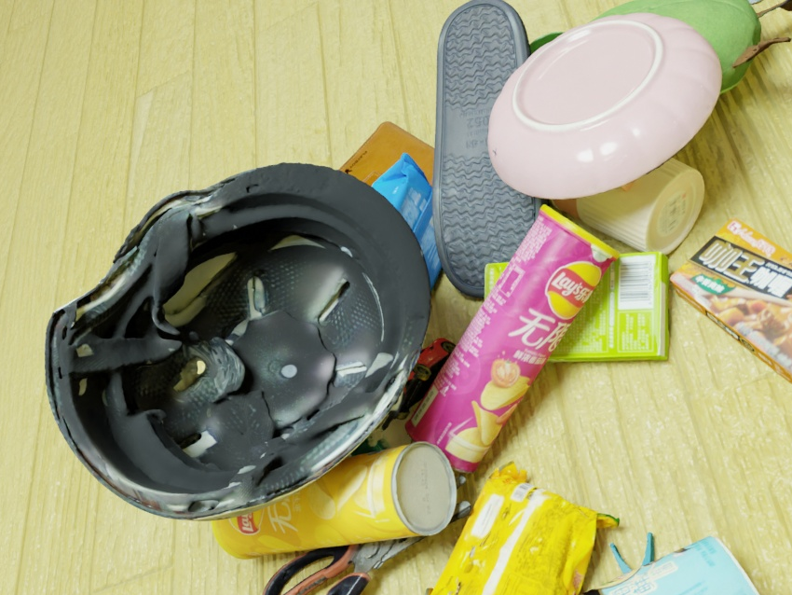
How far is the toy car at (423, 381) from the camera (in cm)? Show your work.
Opposite edges: (445, 338), (398, 415)
Physical size across the line of sight ≈ 7.5 cm
Size in the image = sqrt((445 - 398)^2 + (415 - 338)^2) = 90 px
Focal length ≈ 850 px
Distance = focal length * physical size / size in the image = 850 * 7.5 / 90 = 70.8 cm
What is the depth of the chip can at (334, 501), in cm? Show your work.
Opposite edges: (211, 523), (457, 492)
Physical size across the line of sight ≈ 19.8 cm
Size in the image = sqrt((457 - 211)^2 + (523 - 492)^2) = 248 px
Distance = focal length * physical size / size in the image = 850 * 19.8 / 248 = 67.9 cm
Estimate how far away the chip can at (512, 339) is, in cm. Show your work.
Opposite edges: (581, 227), (437, 445)
Physical size across the line of sight ≈ 20.6 cm
Size in the image = sqrt((581 - 437)^2 + (445 - 227)^2) = 261 px
Distance = focal length * physical size / size in the image = 850 * 20.6 / 261 = 67.1 cm
